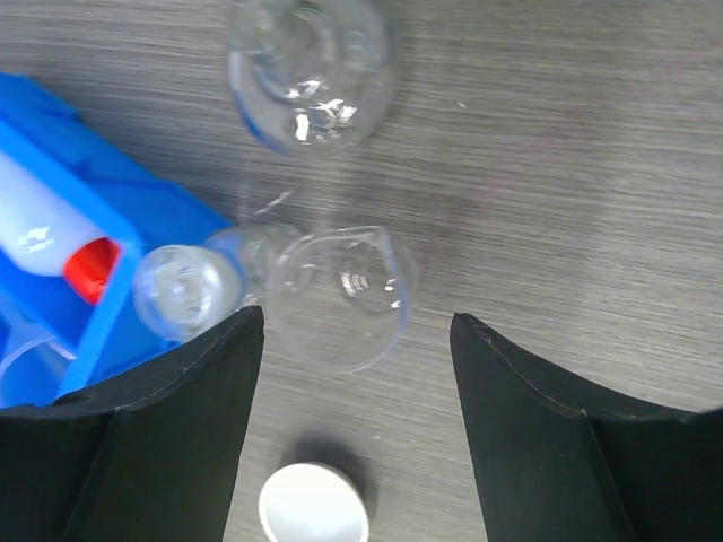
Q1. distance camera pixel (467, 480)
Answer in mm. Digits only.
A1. 243

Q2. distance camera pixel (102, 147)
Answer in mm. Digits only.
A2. 250

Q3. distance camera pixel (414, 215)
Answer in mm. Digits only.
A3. 229

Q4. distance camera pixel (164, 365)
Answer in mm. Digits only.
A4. 94

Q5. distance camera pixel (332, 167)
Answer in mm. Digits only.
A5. 238

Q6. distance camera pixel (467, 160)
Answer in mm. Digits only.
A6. 218

